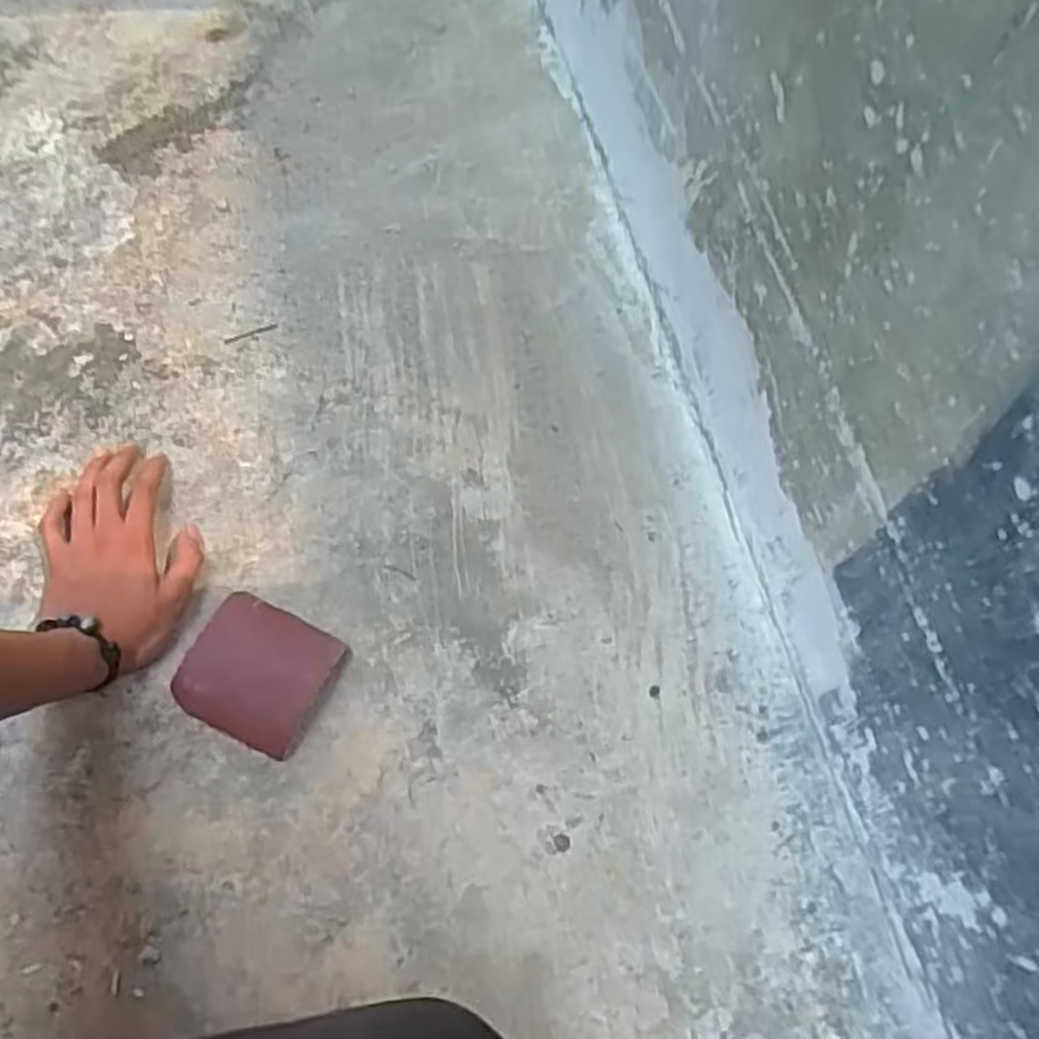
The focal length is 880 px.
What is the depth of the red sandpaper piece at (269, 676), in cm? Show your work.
Endpoints: (190, 646), (316, 714)
Physical size ≈ 10.4 cm
Size in pixels = √((316 - 190)² + (714 - 646)²) = 143 px
Distance = focal length × physical size / size in pixels = 880 × 10.4 / 143 = 64.0 cm
